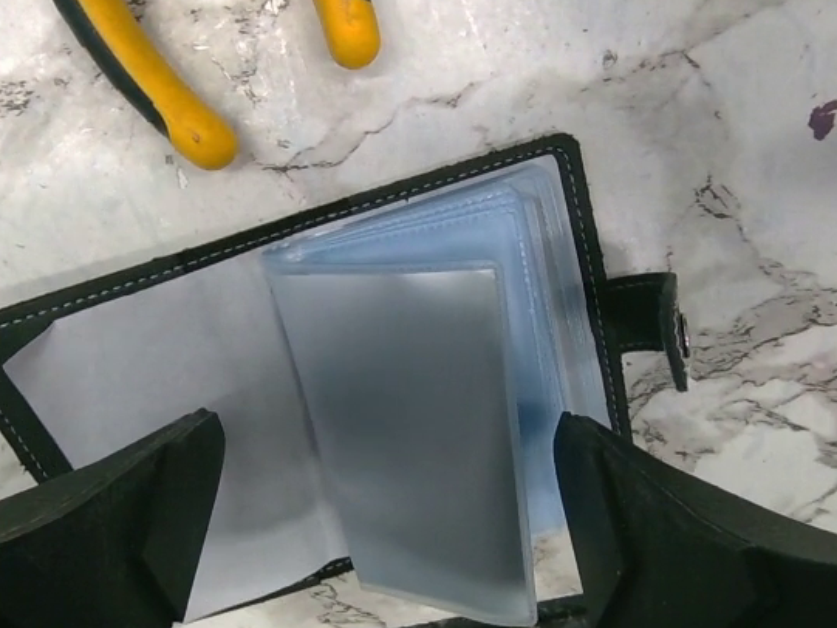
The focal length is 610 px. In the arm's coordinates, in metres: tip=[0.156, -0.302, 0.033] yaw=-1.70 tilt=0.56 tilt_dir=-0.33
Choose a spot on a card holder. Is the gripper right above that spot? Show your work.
Card holder: at (78, 368)
Spot straight below the gripper: (387, 429)
Error right in the picture ≈ -0.074 m
Error up in the picture ≈ 0.016 m
Picture right, in the arm's axes = (cos(yaw), sin(yaw)) = (cos(-1.70), sin(-1.70)) = (-0.129, -0.992)
Picture up, in the arm's axes = (-sin(yaw), cos(yaw)) = (0.992, -0.129)
Move = error right * picture right + error up * picture up = -0.074 * (-0.129, -0.992) + 0.016 * (0.992, -0.129) = (0.025, 0.071) m
Goal = tip + move = (0.156, -0.302) + (0.025, 0.071) = (0.181, -0.231) m
Length of the move = sqrt(0.025^2 + 0.071^2) = 0.075 m
Lined up (within 0.02 m)? 0.075 >= 0.02, so no
